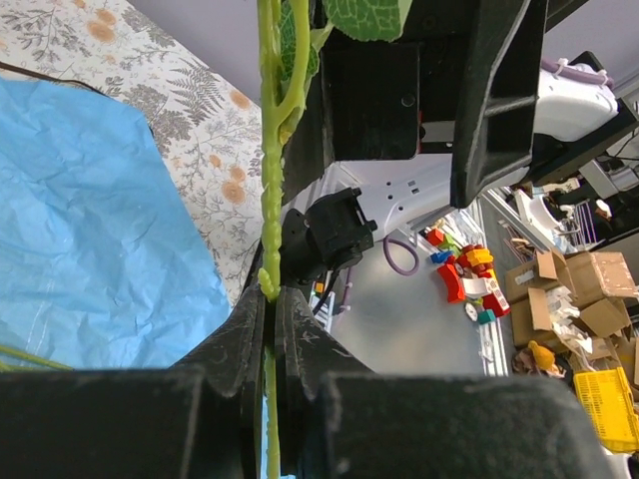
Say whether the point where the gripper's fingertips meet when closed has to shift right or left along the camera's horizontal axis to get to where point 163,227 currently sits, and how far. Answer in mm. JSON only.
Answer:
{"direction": "left", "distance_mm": 158}

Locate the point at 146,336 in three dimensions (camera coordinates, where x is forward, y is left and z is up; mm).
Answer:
(416, 175, -98)

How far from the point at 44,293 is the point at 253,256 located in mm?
267

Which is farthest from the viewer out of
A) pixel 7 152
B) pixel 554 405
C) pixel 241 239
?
pixel 241 239

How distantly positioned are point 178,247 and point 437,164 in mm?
320

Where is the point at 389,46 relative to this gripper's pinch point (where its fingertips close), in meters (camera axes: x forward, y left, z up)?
(0.040, -0.045, 0.103)

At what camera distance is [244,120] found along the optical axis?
72.3cm

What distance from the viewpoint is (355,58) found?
0.636ft

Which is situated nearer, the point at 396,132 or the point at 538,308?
the point at 396,132

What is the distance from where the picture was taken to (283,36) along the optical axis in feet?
0.377

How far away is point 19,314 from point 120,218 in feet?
0.441

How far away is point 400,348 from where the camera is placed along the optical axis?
2.304 ft

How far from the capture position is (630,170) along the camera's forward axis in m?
0.952

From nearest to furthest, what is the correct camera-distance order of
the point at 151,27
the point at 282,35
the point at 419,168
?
1. the point at 282,35
2. the point at 419,168
3. the point at 151,27

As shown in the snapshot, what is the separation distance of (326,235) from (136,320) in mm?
239

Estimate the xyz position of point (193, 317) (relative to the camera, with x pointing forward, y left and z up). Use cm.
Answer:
(44.1, 13.4, -8.3)

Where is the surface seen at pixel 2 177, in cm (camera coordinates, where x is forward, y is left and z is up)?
(38.9, 30.8, 6.1)

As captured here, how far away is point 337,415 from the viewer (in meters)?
0.032

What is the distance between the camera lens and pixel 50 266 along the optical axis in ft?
1.282

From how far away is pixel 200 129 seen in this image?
0.639 metres

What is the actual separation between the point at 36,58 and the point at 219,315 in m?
0.395

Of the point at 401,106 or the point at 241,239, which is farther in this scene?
the point at 241,239

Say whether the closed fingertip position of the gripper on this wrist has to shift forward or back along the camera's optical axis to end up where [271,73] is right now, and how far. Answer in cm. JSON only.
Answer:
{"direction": "back", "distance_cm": 3.5}

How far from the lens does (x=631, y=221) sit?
3.505 metres

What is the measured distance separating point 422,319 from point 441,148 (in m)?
0.613

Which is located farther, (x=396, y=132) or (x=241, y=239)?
(x=241, y=239)

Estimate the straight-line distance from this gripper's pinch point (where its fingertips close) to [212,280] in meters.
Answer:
0.323
